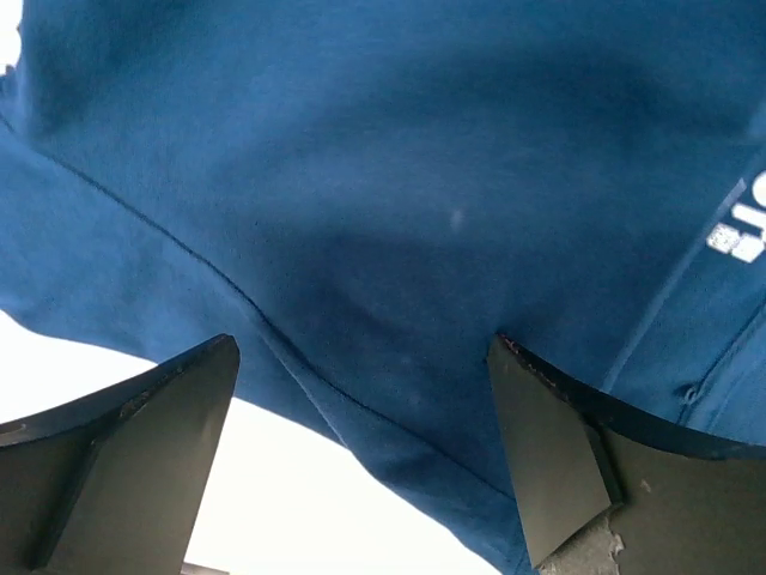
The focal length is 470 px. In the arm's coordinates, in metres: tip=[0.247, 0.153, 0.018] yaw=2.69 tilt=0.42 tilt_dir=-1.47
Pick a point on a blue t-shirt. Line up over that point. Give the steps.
Blue t-shirt: pixel (363, 188)
Going straight down, the gripper lands at: (368, 334)
Error right in the picture ~ -0.001 m
Error up in the picture ~ 0.050 m
Picture right, in the arm's axes = (cos(yaw), sin(yaw)) = (cos(2.69), sin(2.69)) = (-0.900, 0.436)
Picture up, in the arm's axes = (-sin(yaw), cos(yaw)) = (-0.436, -0.900)
Move = error right * picture right + error up * picture up = -0.001 * (-0.900, 0.436) + 0.050 * (-0.436, -0.900) = (-0.021, -0.045) m
Target = tip + move = (0.247, 0.153) + (-0.021, -0.045) = (0.226, 0.108) m
Distance to move = sqrt((-0.021)**2 + (-0.045)**2) = 0.050 m
Lined up before the move (within 0.02 m)? 0.050 >= 0.02, so no
